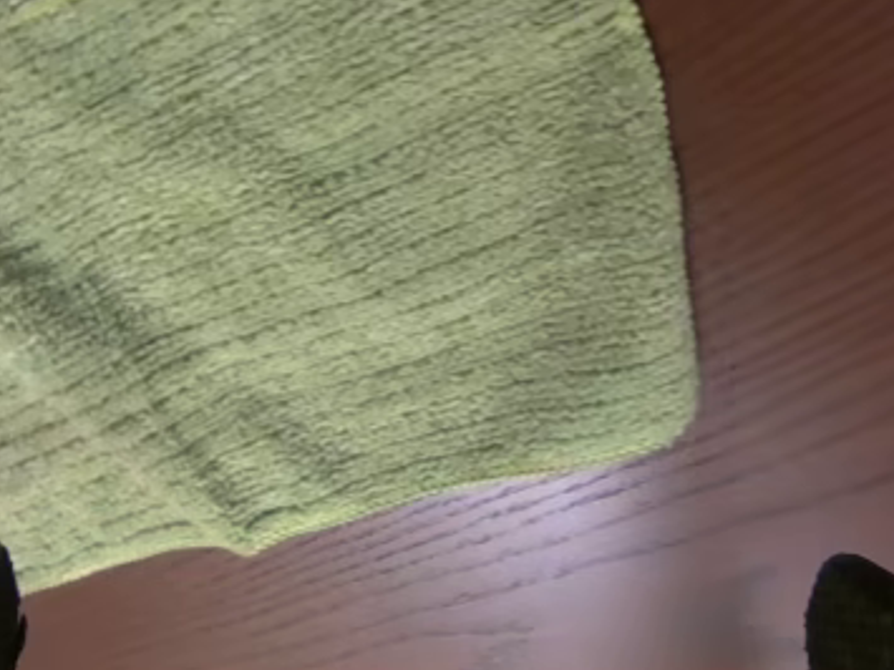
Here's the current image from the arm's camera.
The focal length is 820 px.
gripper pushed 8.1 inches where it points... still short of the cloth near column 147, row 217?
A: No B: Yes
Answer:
A
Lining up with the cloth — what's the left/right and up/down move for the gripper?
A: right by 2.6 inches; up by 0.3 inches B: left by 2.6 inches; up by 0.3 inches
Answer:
B
